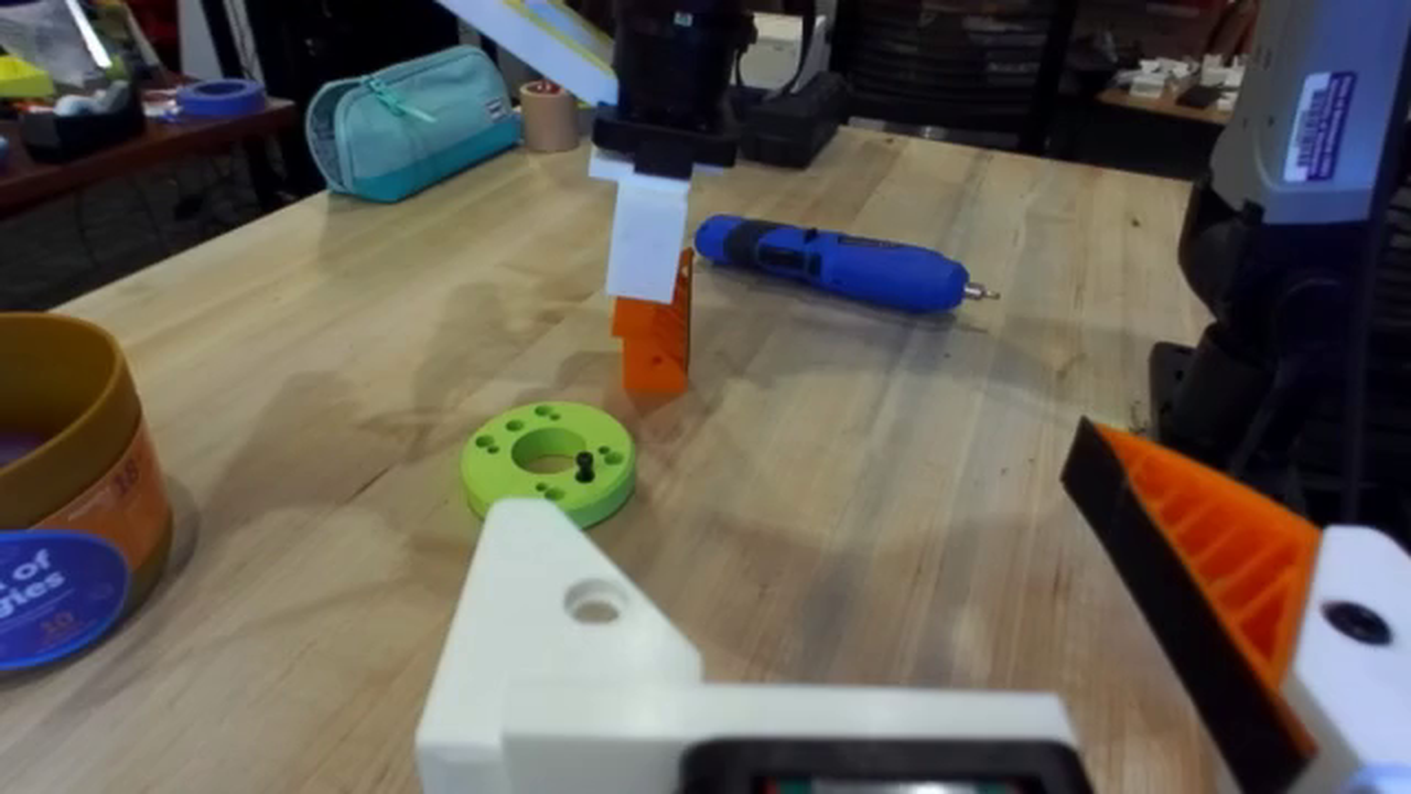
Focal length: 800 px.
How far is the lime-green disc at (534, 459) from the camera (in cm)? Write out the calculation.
True size ≈ 8.8 cm
Edge pixels: (464, 451), (633, 472)
Size in the image = √((633 − 464)² + (472 − 451)²) = 170 px
Distance = focal length × true size ÷ size in the image = 800 × 8.8 ÷ 170 = 41.4 cm
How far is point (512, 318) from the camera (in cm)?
56.4
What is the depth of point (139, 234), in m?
2.268
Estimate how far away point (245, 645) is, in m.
0.337
